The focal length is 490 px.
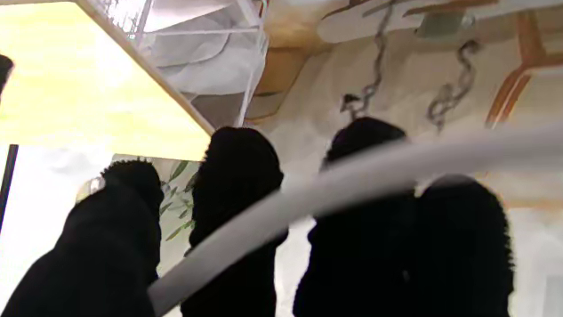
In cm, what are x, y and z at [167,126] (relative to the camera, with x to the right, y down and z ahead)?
(-10.0, -2.7, 41.6)

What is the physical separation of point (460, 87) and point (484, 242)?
0.588 meters

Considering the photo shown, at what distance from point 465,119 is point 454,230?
0.548 metres

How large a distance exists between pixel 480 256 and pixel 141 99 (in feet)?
1.007

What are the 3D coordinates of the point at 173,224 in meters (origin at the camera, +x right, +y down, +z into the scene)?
(-0.187, 0.115, 0.817)

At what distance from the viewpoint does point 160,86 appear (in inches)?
13.25

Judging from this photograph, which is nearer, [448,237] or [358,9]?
[448,237]

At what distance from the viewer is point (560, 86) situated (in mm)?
586

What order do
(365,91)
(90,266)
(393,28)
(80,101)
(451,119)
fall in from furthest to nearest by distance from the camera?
(393,28) > (365,91) > (451,119) > (80,101) > (90,266)

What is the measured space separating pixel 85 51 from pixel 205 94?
26.14 inches

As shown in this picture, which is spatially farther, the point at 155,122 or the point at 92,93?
the point at 155,122

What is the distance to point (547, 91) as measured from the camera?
1.937 ft

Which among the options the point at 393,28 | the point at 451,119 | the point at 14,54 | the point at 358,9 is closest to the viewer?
the point at 14,54

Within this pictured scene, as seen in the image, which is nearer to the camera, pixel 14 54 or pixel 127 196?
pixel 127 196

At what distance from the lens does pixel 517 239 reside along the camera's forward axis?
19.81 inches

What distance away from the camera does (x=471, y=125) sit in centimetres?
60.6

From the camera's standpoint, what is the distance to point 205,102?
3.147 ft

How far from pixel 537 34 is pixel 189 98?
0.591 meters

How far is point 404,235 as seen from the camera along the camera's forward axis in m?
0.106

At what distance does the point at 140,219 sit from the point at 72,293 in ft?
0.077

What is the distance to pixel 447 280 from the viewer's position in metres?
0.101

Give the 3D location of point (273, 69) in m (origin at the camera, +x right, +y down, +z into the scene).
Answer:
(-0.019, -0.160, 0.913)

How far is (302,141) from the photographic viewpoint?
744 millimetres
